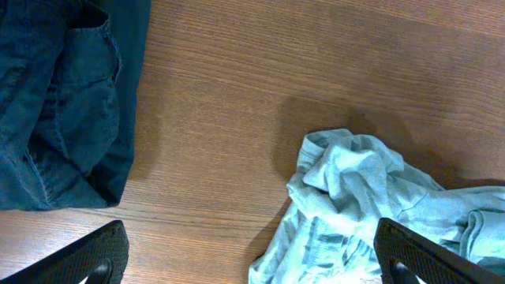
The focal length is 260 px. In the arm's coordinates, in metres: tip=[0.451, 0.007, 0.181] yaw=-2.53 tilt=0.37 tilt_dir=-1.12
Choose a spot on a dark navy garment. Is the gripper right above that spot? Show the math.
Dark navy garment: pixel (72, 40)
Spot straight below the gripper: (241, 157)
Gap right in the picture ≈ -0.128 m
Gap up in the picture ≈ 0.098 m
Picture right, in the arm's axes = (cos(yaw), sin(yaw)) = (cos(-2.53), sin(-2.53)) = (-0.819, -0.574)
Picture up, in the arm's axes = (-sin(yaw), cos(yaw)) = (0.574, -0.819)
Move = gap right * picture right + gap up * picture up = -0.128 * (-0.819, -0.574) + 0.098 * (0.574, -0.819) = (0.161, -0.007) m
Target = tip + move = (0.451, 0.007) + (0.161, -0.007) = (0.612, 0.000) m
Distance to move = sqrt(0.161^2 + (-0.007)^2) = 0.161 m
Lined up (within 0.02 m)? 0.161 >= 0.02, so no
